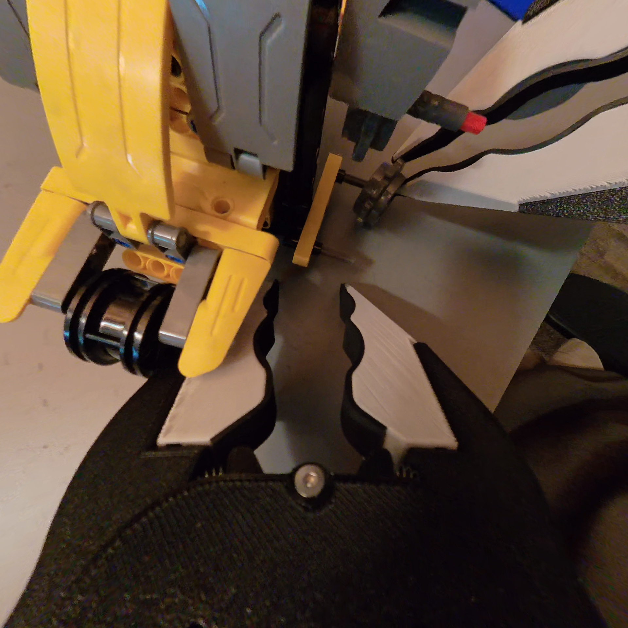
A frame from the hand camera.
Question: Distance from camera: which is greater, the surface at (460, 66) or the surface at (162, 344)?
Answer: It's the surface at (460, 66).

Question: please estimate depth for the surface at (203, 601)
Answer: 1.5 inches or so.

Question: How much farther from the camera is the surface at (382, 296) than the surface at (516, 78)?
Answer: The surface at (382, 296) is farther by 2.4 inches.

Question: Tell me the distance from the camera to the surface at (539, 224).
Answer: It's roughly 7.5 inches from the lens.

